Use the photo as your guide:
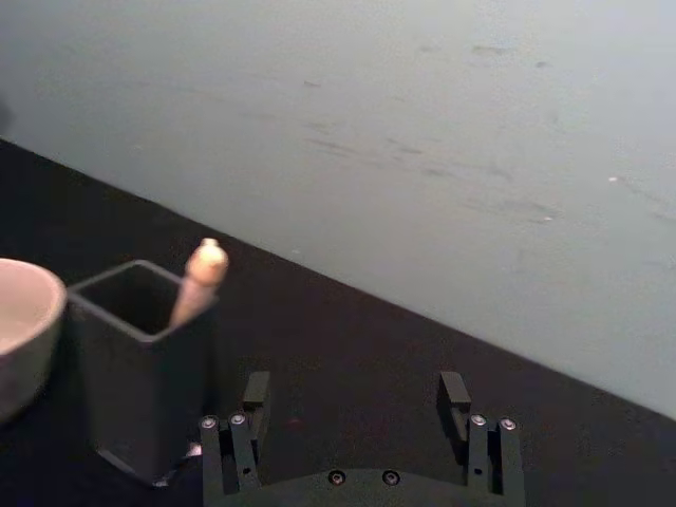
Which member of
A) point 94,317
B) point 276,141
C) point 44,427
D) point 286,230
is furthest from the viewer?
point 286,230

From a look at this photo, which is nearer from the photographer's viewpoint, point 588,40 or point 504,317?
point 588,40

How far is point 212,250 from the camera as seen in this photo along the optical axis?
0.696 ft

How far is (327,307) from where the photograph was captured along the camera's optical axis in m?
0.469

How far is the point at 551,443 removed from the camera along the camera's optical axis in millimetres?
350

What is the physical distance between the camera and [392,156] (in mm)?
450

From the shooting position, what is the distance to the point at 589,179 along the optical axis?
37.7 cm

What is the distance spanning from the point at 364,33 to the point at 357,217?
19.5 cm

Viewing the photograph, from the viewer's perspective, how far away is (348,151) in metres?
0.470

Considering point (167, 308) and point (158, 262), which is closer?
point (167, 308)

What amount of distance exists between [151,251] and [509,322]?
424 millimetres

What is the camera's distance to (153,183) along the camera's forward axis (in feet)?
2.041

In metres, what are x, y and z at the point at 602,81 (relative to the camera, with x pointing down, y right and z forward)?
(-0.146, 0.226, 0.348)

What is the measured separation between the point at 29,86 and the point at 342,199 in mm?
576

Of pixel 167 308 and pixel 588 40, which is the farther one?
pixel 588 40

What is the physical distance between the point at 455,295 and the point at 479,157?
0.155m

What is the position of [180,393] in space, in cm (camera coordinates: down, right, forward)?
(8.0, -8.9, 23.8)

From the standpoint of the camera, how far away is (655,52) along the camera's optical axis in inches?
12.91

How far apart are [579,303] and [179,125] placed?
0.532 metres

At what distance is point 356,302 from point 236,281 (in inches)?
5.58

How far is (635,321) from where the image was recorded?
401mm

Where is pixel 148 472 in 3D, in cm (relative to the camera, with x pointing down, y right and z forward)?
(13.5, -11.6, 25.5)

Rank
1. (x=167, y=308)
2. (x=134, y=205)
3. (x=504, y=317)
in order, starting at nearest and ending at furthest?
(x=167, y=308) < (x=504, y=317) < (x=134, y=205)
